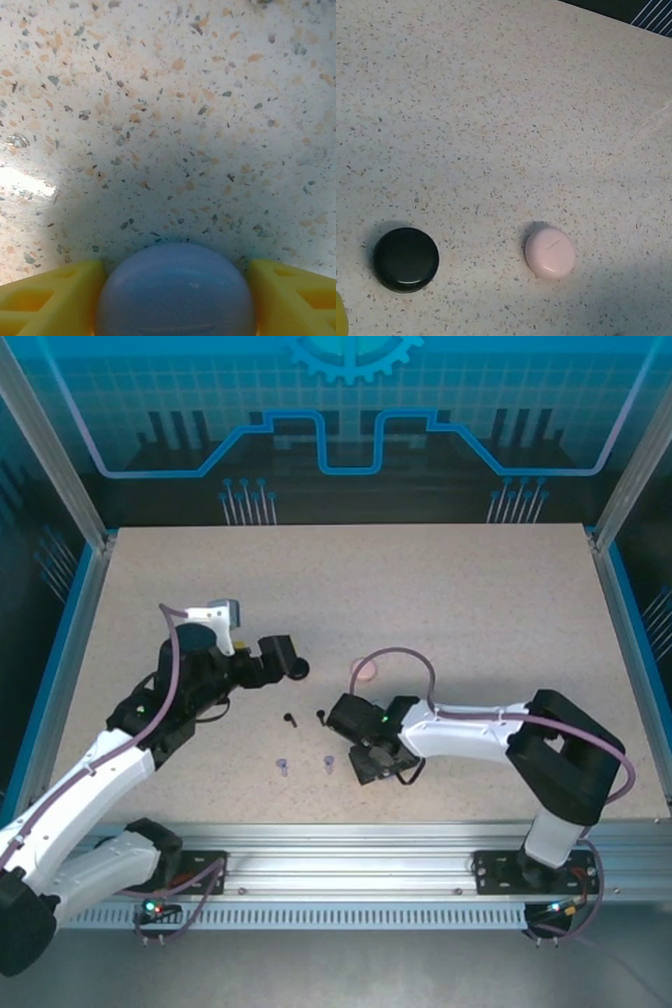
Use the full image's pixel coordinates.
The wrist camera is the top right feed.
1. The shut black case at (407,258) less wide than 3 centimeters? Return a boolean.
False
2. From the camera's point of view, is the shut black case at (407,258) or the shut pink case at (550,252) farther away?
shut pink case
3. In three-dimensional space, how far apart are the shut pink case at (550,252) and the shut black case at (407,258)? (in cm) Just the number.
12.6
